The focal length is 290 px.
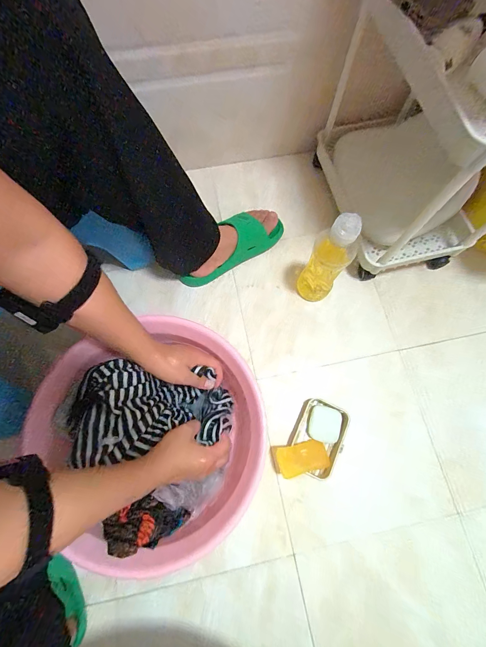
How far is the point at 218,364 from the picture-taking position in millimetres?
490

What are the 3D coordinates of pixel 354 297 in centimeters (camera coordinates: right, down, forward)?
(23.6, -5.5, 61.9)

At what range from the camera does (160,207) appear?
454 mm

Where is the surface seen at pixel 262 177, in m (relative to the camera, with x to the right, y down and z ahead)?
(0.048, -0.364, 0.728)

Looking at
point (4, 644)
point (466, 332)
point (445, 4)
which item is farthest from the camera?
point (466, 332)

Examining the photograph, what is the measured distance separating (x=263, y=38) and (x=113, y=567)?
2.733 ft

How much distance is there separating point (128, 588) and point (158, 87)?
0.891 meters

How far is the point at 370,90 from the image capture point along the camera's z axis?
0.515 metres

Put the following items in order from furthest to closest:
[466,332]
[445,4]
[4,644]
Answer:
[466,332] > [445,4] > [4,644]

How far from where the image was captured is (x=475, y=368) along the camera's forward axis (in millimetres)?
571

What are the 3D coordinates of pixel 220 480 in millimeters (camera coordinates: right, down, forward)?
(-39, 271, 503)

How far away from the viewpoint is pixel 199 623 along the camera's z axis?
1.534 ft

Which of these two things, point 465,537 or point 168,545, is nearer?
point 168,545

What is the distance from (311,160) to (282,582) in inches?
33.85

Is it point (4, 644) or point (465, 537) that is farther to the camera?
point (465, 537)

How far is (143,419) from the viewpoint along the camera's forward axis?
44.1 centimetres

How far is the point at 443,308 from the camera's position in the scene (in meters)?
0.617

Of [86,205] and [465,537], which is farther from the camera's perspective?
[465,537]

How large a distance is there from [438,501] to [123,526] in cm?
53.2

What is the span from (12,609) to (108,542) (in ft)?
0.457

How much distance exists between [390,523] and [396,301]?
0.422 metres

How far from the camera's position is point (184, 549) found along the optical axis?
39.5 centimetres

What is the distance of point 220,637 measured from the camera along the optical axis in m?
0.460
